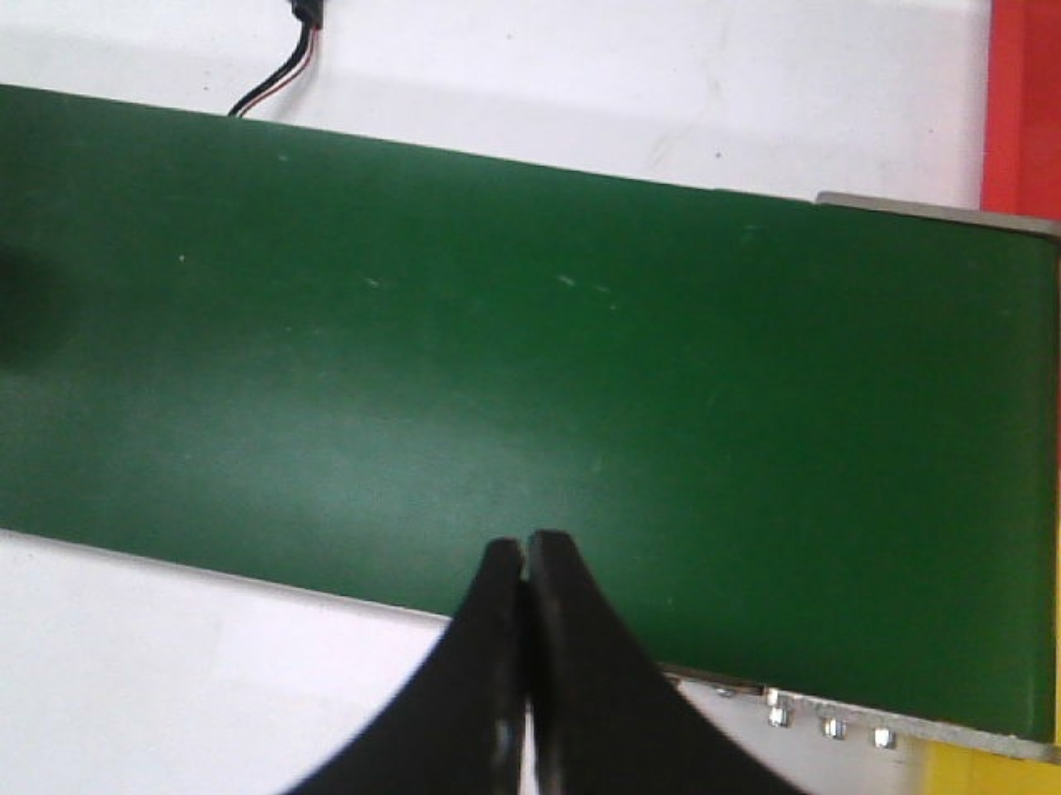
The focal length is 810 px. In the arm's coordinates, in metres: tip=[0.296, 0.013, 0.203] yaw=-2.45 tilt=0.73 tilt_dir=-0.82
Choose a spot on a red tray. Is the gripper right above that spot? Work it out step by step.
Red tray: pixel (1028, 98)
Where the gripper would land: (567, 648)
Error right in the picture ≈ 0.202 m
Error up in the picture ≈ 0.221 m
Picture right, in the arm's axes = (cos(yaw), sin(yaw)) = (cos(-2.45), sin(-2.45)) = (-0.770, -0.638)
Picture up, in the arm's axes = (-sin(yaw), cos(yaw)) = (0.638, -0.770)
Move = error right × picture right + error up × picture up = 0.202 × (-0.770, -0.638) + 0.221 × (0.638, -0.770) = (-0.015, -0.299) m
New position = tip + move = (0.296, 0.013) + (-0.015, -0.299) = (0.281, -0.286) m
Distance to move = √((-0.015)² + (-0.299)²) = 0.299 m
Lined up (within 0.02 m)? 0.299 ≥ 0.02, so no
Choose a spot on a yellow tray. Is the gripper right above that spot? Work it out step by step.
Yellow tray: pixel (992, 772)
Where the gripper would land: (567, 648)
Error right in the picture ≈ 0.138 m
Error up in the picture ≈ -0.039 m
Picture right, in the arm's axes = (cos(yaw), sin(yaw)) = (cos(-2.45), sin(-2.45)) = (-0.770, -0.638)
Picture up, in the arm's axes = (-sin(yaw), cos(yaw)) = (0.638, -0.770)
Move = error right × picture right + error up × picture up = 0.138 × (-0.770, -0.638) + (-0.039) × (0.638, -0.770) = (-0.131, -0.058) m
New position = tip + move = (0.296, 0.013) + (-0.131, -0.058) = (0.165, -0.045) m
Distance to move = √((-0.131)² + (-0.058)²) = 0.143 m
Lined up (within 0.02 m)? 0.143 ≥ 0.02, so no
